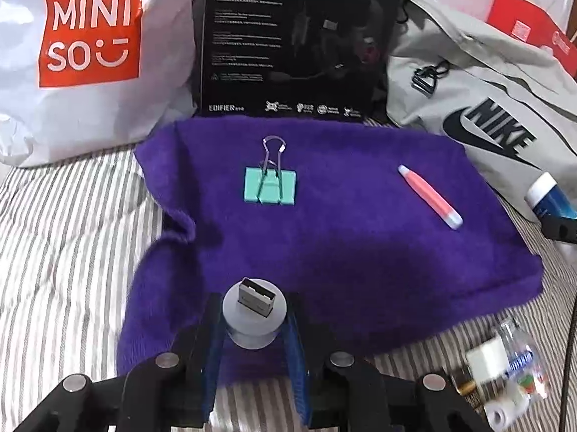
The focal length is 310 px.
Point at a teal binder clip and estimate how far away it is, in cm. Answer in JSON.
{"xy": [270, 187], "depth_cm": 24.9}
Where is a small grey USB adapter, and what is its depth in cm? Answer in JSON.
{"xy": [254, 312], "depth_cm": 10.0}
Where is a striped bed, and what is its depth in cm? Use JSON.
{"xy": [48, 256], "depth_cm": 20.5}
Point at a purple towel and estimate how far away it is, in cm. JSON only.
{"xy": [357, 236], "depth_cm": 24.0}
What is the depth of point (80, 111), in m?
0.22
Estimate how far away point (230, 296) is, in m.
0.11
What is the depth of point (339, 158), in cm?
30.0
